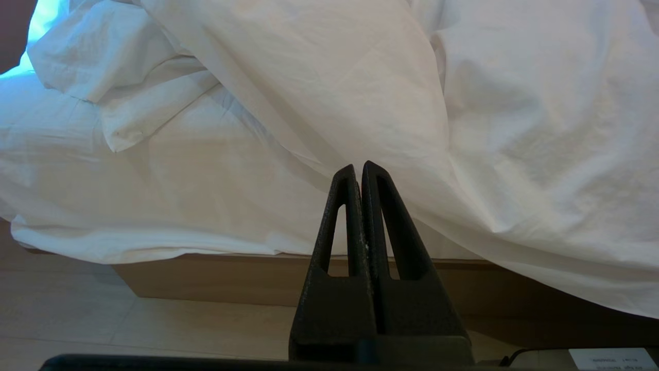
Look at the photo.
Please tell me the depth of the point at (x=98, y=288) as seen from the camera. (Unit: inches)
Around 36.9 in.
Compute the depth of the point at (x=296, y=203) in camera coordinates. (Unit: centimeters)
Around 49.3 cm.
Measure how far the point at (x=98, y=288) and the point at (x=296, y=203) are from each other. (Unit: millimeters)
Around 800 mm.
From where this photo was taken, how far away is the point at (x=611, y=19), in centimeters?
Around 37.6 cm.
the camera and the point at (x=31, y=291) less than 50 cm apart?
No.
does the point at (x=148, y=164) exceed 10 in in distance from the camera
Yes.
